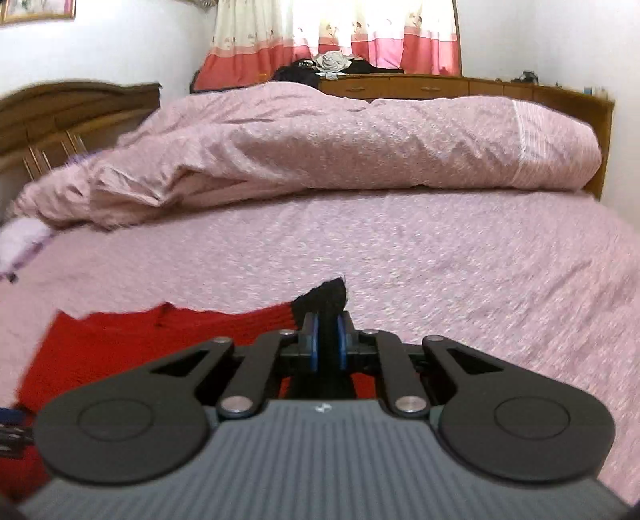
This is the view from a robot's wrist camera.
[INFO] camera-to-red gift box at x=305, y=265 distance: not in frame
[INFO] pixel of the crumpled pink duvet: x=360, y=140
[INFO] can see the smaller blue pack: no
